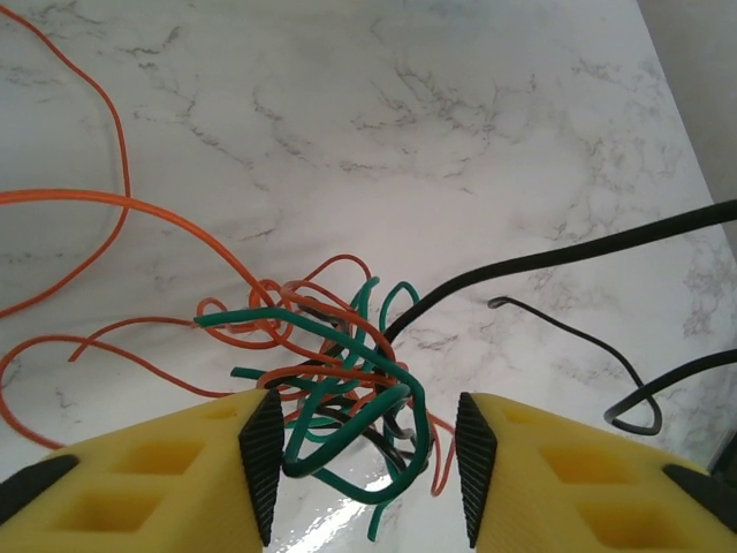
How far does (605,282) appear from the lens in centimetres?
35.3

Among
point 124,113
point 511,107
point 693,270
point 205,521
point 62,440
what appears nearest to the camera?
point 205,521

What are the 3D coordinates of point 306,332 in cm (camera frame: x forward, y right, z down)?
(20.7, -2.7, 2.6)

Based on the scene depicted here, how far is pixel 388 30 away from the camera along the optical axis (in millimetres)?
277

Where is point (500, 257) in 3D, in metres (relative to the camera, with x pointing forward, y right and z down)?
(0.291, 0.087, -0.012)

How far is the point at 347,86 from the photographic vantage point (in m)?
0.25

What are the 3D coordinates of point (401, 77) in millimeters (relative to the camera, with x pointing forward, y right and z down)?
(275, 21, -121)

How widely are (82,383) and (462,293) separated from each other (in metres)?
0.19

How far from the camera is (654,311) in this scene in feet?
1.27

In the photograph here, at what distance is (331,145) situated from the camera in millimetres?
236

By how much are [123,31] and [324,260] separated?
5.15 inches

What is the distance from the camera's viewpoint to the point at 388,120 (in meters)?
0.26

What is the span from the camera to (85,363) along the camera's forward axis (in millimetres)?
159

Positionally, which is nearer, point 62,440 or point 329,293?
point 62,440

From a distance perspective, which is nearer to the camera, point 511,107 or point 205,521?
point 205,521

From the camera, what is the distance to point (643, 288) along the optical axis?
1.259 ft

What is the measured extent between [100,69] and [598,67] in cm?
42.2

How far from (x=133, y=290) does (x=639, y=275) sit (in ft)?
1.28

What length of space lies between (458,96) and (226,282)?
0.20m

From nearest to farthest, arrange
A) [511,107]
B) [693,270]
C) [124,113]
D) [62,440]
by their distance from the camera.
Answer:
[62,440], [124,113], [511,107], [693,270]

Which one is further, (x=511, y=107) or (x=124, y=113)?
(x=511, y=107)

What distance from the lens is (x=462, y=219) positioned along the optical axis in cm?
27.8

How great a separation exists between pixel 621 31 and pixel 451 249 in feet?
1.25
